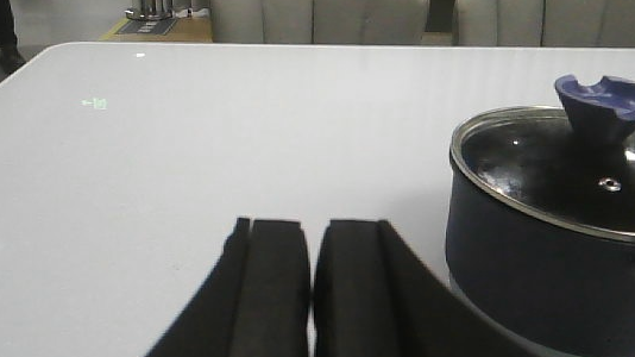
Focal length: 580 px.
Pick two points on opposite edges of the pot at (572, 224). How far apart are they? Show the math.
Real size ≈ 16.4 cm
Opposite edges: (571, 75), (571, 352)
Size in the image = 352 - 75 = 277 px
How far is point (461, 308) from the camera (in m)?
0.085
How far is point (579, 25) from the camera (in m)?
1.302
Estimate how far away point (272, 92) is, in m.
0.708
